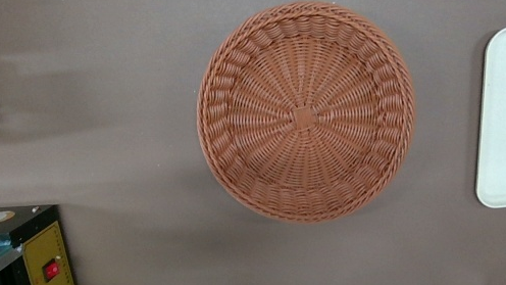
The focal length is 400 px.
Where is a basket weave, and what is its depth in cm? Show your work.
Location: (305, 98)
Edges: (306, 2), (306, 222)
Span in the image = 222 − 2 = 220 px
Actual span ≈ 29.0 cm
Distance = focal length × actual span / span in the image = 400 × 29.0 / 220 = 52.7 cm
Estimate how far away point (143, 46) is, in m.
0.55
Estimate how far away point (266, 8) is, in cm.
54.0
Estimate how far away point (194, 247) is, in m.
0.65
